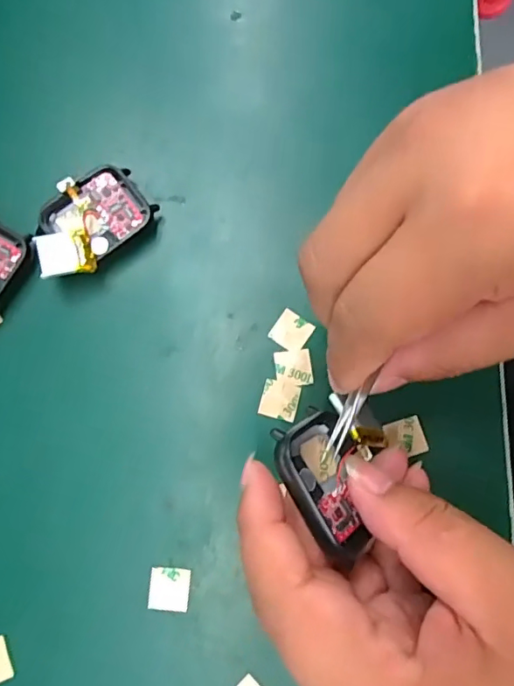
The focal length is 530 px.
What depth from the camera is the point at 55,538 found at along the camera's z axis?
0.214 meters

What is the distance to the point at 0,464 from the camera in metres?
0.220

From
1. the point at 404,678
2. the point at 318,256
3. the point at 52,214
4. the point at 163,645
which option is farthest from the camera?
the point at 52,214

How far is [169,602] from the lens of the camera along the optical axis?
20.5cm

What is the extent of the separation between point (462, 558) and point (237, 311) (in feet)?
0.423

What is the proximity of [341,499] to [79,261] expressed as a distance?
0.460 ft

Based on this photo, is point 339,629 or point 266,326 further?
point 266,326

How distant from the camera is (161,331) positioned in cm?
23.2

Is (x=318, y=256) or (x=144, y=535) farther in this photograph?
(x=144, y=535)

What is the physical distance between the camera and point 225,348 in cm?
23.0

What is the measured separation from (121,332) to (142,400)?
0.031m

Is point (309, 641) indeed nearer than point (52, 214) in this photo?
Yes

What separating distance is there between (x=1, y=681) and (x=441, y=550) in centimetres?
17.0

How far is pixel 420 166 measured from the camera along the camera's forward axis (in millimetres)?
133

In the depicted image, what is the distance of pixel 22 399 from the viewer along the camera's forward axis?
0.226m

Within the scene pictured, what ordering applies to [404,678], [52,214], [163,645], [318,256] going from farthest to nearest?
[52,214] > [163,645] > [318,256] > [404,678]

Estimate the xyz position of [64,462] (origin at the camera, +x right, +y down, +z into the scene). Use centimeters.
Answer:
(-8.1, 5.0, 22.2)

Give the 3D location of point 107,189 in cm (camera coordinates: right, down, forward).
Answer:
(-6.6, -6.8, 23.2)

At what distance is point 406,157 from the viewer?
0.137m

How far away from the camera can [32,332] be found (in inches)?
9.06

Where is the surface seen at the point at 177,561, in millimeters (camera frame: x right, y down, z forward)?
(-31, 87, 210)

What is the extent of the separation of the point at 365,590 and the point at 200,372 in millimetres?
107
